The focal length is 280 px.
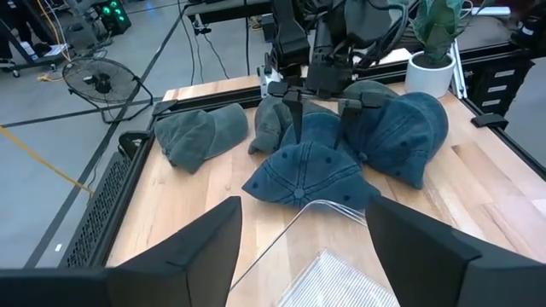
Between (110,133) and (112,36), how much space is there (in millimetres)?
3152

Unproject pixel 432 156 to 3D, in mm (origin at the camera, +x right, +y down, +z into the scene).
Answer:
(286, 0, 498)

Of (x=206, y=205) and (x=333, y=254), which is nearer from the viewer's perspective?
(x=333, y=254)

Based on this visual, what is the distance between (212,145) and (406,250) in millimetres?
556

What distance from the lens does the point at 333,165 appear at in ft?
1.419

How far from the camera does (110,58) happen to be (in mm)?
3816

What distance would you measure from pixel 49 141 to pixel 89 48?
255.2cm

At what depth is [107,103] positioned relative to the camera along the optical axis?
2539mm

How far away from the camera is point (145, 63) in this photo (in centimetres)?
343.8

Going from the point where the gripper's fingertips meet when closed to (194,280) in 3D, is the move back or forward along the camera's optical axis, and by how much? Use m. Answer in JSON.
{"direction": "back", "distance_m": 0.048}

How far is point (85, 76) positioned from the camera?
231.8 cm

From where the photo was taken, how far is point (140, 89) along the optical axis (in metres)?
2.892

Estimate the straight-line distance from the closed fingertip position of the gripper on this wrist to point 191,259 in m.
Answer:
0.057

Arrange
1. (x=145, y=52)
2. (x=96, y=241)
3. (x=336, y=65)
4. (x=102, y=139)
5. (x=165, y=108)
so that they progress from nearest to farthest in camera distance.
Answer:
(x=336, y=65) < (x=96, y=241) < (x=165, y=108) < (x=102, y=139) < (x=145, y=52)

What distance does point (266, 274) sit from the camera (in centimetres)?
40.0

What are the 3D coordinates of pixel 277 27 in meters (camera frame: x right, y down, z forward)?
(0.005, -0.289, 0.617)

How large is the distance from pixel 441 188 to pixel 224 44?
11.203ft

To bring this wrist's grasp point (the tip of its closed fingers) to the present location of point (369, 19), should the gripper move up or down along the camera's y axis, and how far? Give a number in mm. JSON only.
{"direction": "up", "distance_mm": 197}

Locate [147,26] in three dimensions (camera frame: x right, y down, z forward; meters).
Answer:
(-2.175, -2.202, 4.646)

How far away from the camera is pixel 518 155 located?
1.568ft

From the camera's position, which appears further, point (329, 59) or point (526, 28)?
point (526, 28)

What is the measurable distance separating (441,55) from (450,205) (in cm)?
34.9

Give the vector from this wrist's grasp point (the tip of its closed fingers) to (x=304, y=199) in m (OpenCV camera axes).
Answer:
(0.036, 0.050, 0.340)

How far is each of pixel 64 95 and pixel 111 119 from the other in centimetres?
107.0

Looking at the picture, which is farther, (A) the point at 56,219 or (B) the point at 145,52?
(B) the point at 145,52

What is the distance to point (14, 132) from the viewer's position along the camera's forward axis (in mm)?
2718

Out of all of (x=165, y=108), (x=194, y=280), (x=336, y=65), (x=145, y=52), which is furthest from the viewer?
(x=145, y=52)
